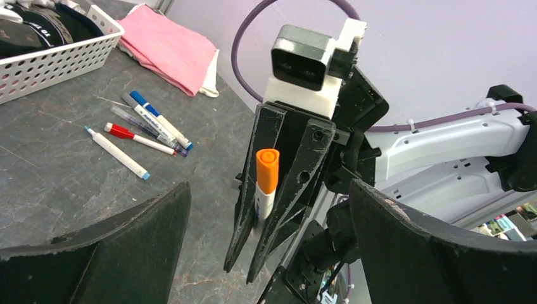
Which is closer to the tips of the gripper's fingers, the red pen at (114, 129) or the blue pen at (137, 96)? Format: JSON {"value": "red pen"}
When the orange cap at (267, 155) is moved to the blue pen at (137, 96), does it go right or left in the photo? Format: JSON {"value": "left"}
The orange cap at (267, 155) is fixed. To meet it, should the blue pen at (137, 96) go farther from the camera or closer to the camera? Reply with one of those two words. Format: JSON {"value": "closer"}
relative to the blue pen at (137, 96), is the orange cap at (267, 155) down or up in the photo
Format: JSON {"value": "down"}
